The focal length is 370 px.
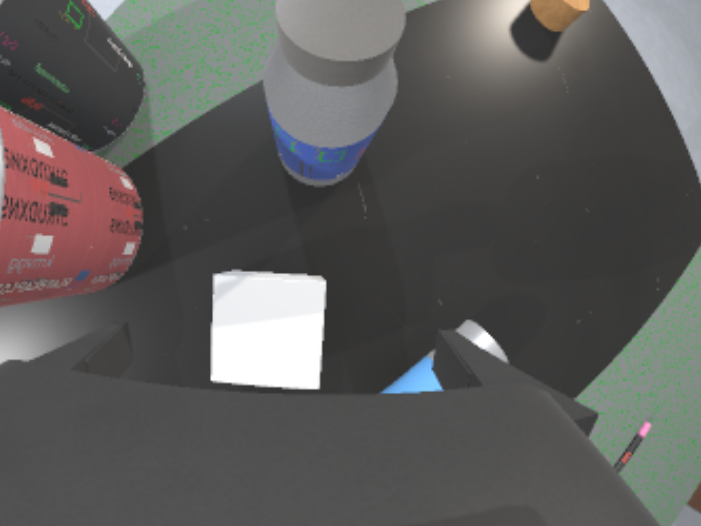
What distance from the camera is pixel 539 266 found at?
200 mm

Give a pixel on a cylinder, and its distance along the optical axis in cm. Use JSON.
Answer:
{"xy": [558, 3], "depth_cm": 17.5}

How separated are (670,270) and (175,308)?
1.129 ft

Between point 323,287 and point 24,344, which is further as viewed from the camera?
point 24,344

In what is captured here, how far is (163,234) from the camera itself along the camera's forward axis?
0.567ft

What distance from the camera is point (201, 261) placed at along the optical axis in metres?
0.176

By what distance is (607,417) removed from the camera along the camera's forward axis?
21.3 cm

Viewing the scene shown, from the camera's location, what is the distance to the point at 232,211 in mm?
177

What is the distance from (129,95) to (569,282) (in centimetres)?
26.9

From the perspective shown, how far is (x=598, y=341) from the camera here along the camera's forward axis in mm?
208

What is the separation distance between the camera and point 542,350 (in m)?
0.202

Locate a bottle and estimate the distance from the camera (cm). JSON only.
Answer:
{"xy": [335, 53], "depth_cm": 7.0}

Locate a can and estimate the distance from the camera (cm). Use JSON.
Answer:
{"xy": [3, 211], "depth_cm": 6.8}

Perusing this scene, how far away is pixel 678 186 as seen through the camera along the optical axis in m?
0.220

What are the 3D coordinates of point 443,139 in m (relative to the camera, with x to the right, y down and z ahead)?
(0.051, -0.066, 0.191)

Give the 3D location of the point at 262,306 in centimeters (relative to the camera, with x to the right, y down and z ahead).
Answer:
(-3.3, 1.7, 13.8)

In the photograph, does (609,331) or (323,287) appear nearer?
(323,287)

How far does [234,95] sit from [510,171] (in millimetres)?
159

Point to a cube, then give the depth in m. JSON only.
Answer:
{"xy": [268, 329], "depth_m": 0.138}

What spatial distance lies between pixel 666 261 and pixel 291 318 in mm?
280
